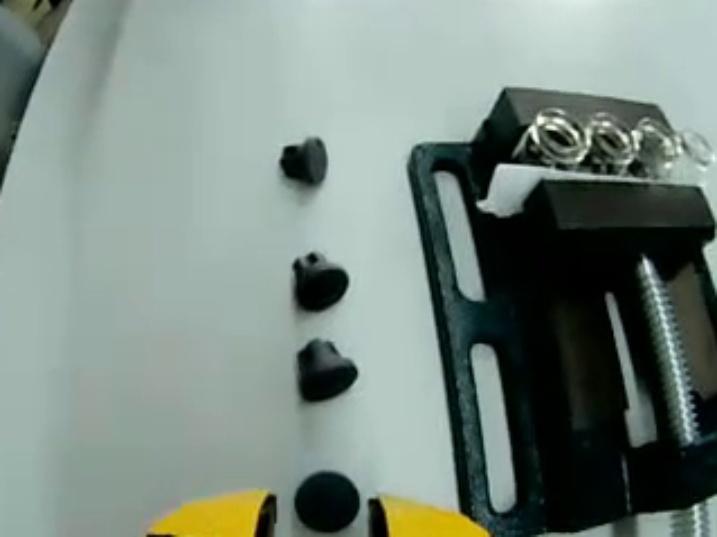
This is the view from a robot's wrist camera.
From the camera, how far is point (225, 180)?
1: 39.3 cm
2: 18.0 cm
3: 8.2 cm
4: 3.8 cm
2
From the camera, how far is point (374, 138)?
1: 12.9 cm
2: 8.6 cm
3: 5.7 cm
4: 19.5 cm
4
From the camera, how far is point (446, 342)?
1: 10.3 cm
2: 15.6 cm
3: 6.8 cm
2
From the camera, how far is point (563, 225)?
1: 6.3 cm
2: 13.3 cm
2
